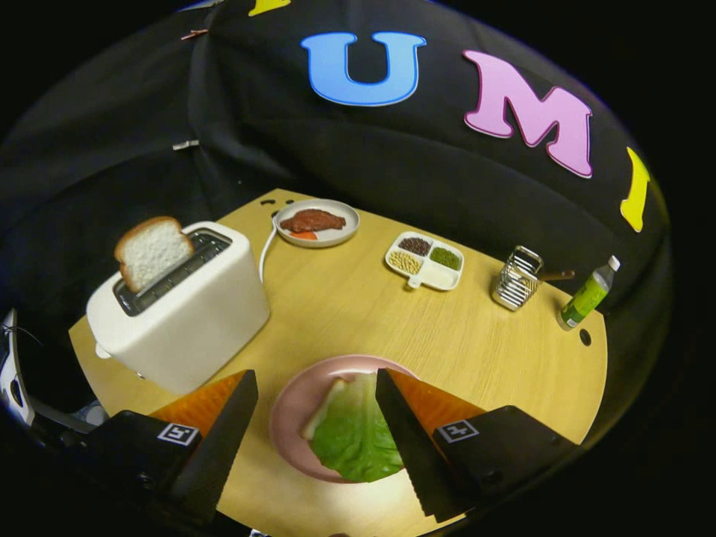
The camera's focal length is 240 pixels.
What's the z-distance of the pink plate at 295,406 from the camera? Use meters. Roughly 0.234 meters.
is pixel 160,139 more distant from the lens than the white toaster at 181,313 Yes.
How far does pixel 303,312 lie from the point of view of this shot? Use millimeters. Roughly 366 millimeters.
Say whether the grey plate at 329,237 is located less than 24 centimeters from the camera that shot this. No.
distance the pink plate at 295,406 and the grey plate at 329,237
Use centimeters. Roughly 39.6 centimeters.
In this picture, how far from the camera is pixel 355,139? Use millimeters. Roughly 564 millimeters.
